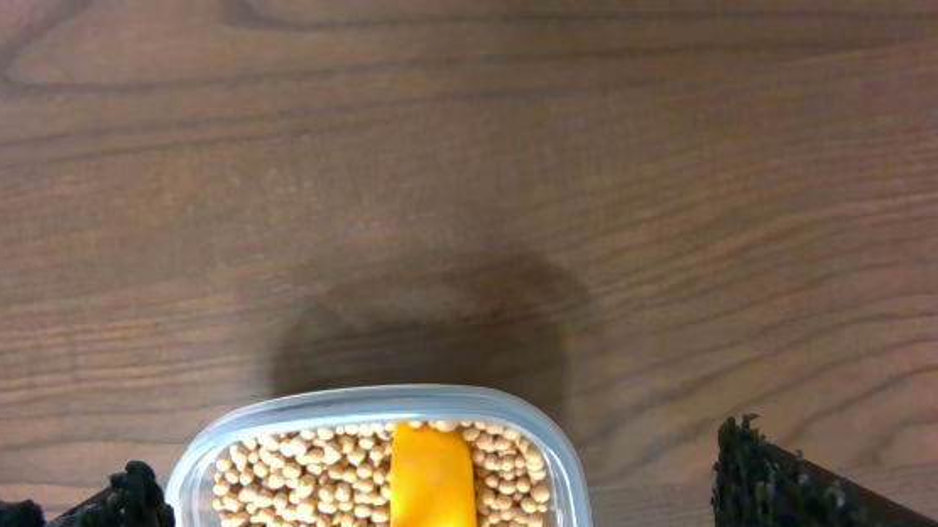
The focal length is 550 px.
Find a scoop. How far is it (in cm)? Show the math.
Position in the image: (435, 526)
Endpoints: (390, 515), (475, 518)
Apparent size = √((475 - 390)² + (518 - 515)²) = 85 px
True size ≈ 3.2 cm
Distance = focal length · true size / apparent size = 550 · 3.2 / 85 = 20.7 cm
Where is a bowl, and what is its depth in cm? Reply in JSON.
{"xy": [416, 402], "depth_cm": 20.7}
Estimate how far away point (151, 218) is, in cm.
27.9
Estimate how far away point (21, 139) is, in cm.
28.1
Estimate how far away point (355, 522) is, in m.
0.221
